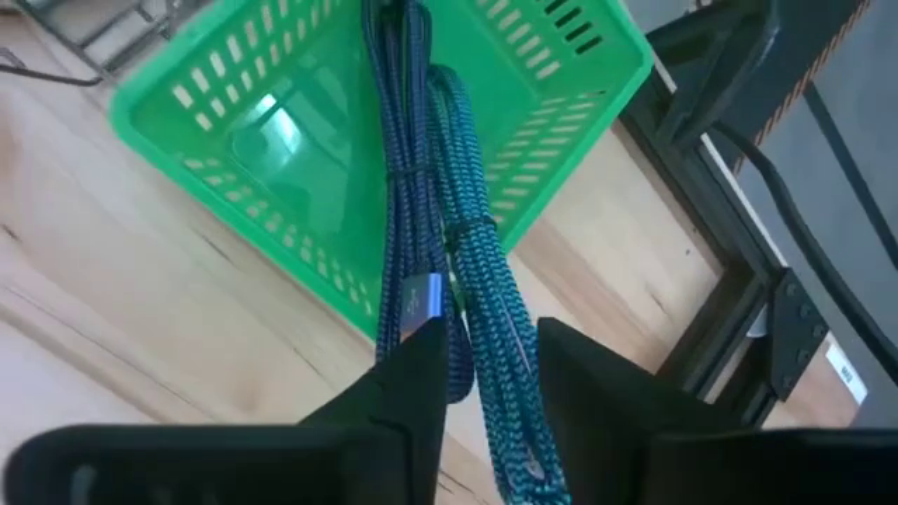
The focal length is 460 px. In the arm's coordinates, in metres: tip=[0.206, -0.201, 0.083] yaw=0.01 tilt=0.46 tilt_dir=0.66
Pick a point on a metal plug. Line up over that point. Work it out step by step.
Metal plug: at (420, 298)
Going straight down, the gripper lands at: (473, 322)
Gap right in the image ≈ -0.010 m
Gap up in the image ≈ 0.005 m
Image right, in the arm's axes = (cos(yaw), sin(yaw)) = (cos(0.01), sin(0.01)) = (1.000, 0.010)
Image up, in the arm's axes = (-sin(yaw), cos(yaw)) = (-0.010, 1.000)
Move = gap right × image right + gap up × image up = -0.010 × (1.000, 0.010) + 0.005 × (-0.010, 1.000) = (-0.010, 0.005) m
Goal = tip + move = (0.206, -0.201) + (-0.010, 0.005) = (0.196, -0.196) m
Length of the move = √((-0.010)² + 0.005²) = 0.011 m
Already lined up (within 0.02 m)? 0.011 < 0.02, so yes
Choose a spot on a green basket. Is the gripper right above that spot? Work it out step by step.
Green basket: at (281, 155)
Going straight down, the gripper lands at: (473, 322)
Gap right in the image ≈ -0.043 m
Gap up in the image ≈ 0.052 m
Image right, in the arm's axes = (cos(yaw), sin(yaw)) = (cos(0.01), sin(0.01)) = (1.000, 0.010)
Image up, in the arm's axes = (-sin(yaw), cos(yaw)) = (-0.010, 1.000)
Move = gap right × image right + gap up × image up = -0.043 × (1.000, 0.010) + 0.052 × (-0.010, 1.000) = (-0.044, 0.052) m
Goal = tip + move = (0.206, -0.201) + (-0.044, 0.052) = (0.162, -0.149) m
Length of the move = √((-0.044)² + 0.052²) = 0.068 m
Lined up (within 0.02 m)? 0.068 ≥ 0.02, so no
